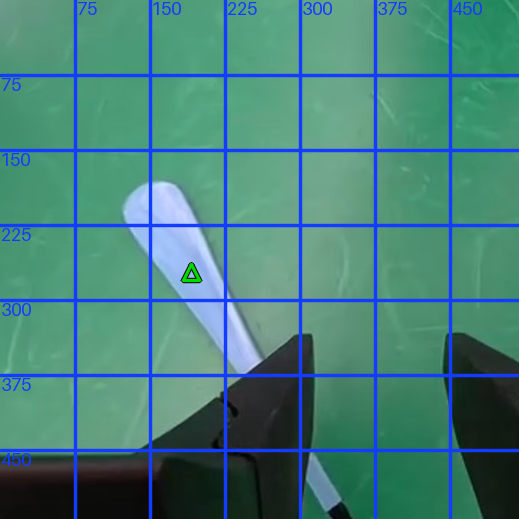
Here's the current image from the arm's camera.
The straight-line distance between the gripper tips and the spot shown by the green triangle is 0.073 m.
